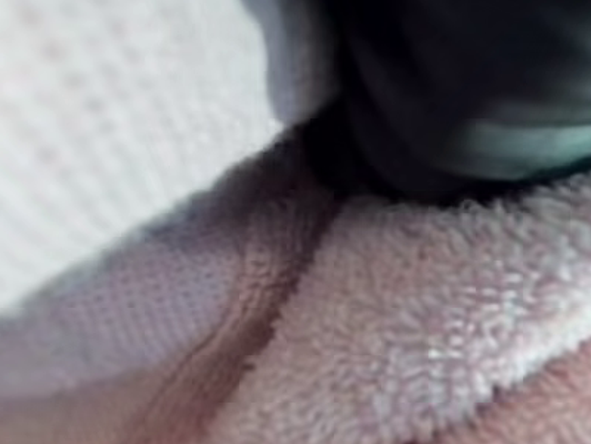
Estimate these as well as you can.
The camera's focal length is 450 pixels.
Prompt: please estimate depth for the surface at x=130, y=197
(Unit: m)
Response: around 0.070 metres

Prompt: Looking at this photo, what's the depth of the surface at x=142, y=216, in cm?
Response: around 7.2 centimetres

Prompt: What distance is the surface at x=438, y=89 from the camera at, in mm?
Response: around 59 millimetres

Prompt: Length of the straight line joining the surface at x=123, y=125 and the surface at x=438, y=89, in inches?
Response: around 1.7 inches

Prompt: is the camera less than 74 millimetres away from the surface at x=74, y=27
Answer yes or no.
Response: yes

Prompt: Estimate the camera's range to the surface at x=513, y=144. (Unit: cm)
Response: around 6.2 centimetres

